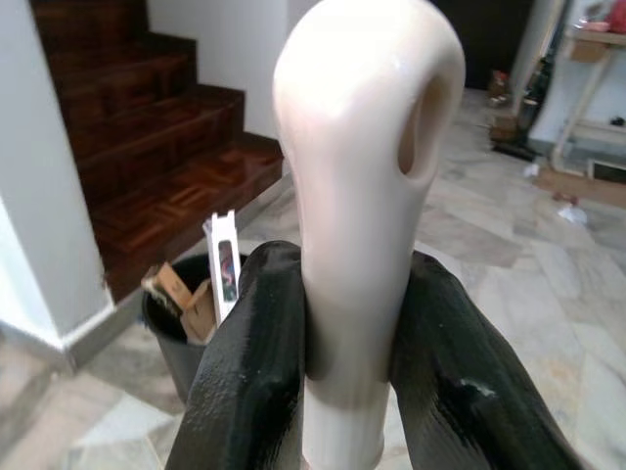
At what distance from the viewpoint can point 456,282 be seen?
0.076 meters

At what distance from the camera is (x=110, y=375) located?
92.5 cm

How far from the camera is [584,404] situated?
960 mm

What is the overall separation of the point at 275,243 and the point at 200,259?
0.851 metres

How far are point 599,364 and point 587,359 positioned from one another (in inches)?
1.10

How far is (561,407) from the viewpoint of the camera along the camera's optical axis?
37.20 inches

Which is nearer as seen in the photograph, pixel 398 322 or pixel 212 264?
pixel 398 322

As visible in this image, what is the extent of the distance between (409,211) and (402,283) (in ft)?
0.046

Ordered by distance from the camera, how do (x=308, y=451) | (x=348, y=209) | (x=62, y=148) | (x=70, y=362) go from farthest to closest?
(x=70, y=362), (x=62, y=148), (x=308, y=451), (x=348, y=209)

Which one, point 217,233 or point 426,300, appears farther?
point 217,233

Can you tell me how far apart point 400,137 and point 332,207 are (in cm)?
1.5

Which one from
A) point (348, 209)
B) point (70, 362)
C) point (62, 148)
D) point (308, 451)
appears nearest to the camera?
point (348, 209)

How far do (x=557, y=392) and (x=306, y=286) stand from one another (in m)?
1.150

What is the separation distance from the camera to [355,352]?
7.7 centimetres

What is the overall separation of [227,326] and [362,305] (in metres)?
0.023

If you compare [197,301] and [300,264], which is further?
[197,301]

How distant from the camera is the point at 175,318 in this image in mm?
804

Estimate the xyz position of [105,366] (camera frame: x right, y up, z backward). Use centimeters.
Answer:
(-50.5, -32.1, -94.4)

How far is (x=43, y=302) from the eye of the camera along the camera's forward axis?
2.686 feet

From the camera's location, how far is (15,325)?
36.47 inches

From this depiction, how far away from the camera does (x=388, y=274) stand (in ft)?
0.223

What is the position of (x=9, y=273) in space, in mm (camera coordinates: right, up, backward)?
(-631, -87, -815)

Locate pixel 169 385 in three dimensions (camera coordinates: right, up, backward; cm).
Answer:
(-34.1, -35.4, -91.6)
